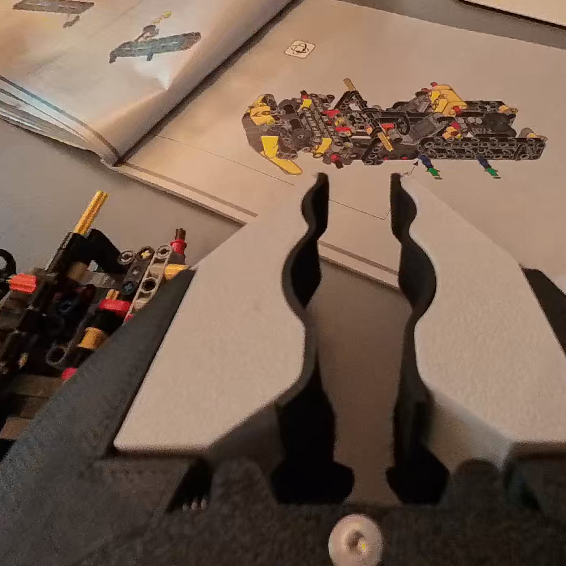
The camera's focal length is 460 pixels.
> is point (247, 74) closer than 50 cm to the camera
Yep.
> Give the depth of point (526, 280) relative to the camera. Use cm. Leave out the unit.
8.5
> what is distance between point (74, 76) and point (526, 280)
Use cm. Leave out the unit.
32.2
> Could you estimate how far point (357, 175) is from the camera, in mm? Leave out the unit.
235
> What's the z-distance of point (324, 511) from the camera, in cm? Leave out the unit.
5.6
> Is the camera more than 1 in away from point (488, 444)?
Yep.
